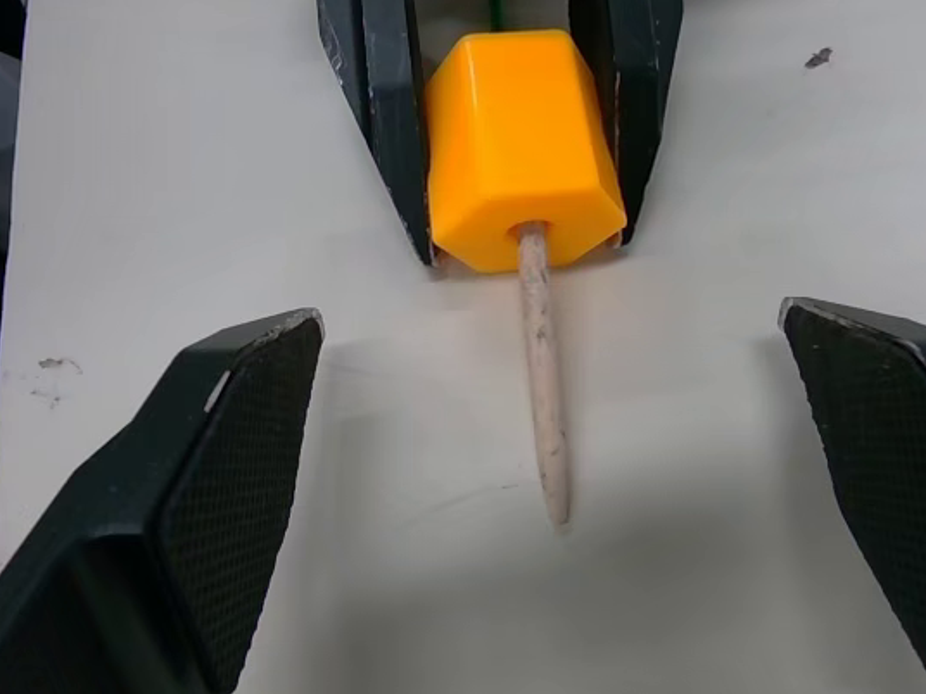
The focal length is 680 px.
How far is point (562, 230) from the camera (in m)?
0.10
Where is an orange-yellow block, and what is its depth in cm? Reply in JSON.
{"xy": [522, 154], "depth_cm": 9.8}
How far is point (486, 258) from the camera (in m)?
0.11
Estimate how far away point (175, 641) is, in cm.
6.1
